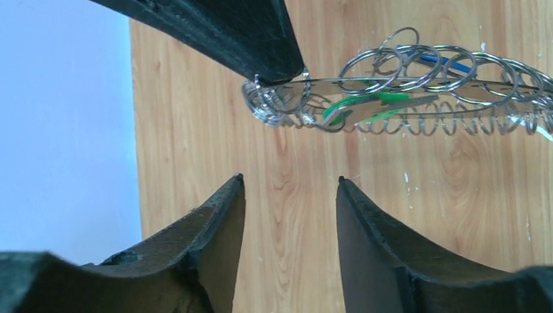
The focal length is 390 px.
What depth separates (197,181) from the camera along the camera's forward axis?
0.561 m

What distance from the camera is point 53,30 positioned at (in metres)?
0.619

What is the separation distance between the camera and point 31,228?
0.590 meters

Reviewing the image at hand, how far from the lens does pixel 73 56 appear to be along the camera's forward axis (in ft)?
2.098

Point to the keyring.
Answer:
(444, 93)

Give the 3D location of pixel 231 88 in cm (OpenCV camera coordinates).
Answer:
(-5.8, -8.9, 50.2)

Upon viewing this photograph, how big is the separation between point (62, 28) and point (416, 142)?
1.936ft

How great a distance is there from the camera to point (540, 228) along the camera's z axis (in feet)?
0.896

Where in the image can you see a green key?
(340, 104)

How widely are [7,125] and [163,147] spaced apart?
0.720 feet

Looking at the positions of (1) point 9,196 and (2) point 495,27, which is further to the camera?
(1) point 9,196

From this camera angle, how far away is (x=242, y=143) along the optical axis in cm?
49.2

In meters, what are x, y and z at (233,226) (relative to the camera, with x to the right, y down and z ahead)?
(-0.012, 0.019, 0.107)

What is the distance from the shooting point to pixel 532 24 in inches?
10.53

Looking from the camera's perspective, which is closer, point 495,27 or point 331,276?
point 495,27

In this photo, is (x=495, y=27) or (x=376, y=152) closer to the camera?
(x=495, y=27)

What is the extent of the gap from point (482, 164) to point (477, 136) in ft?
0.073

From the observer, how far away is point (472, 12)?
0.296 m

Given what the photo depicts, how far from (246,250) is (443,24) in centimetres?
34.4

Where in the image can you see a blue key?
(449,65)
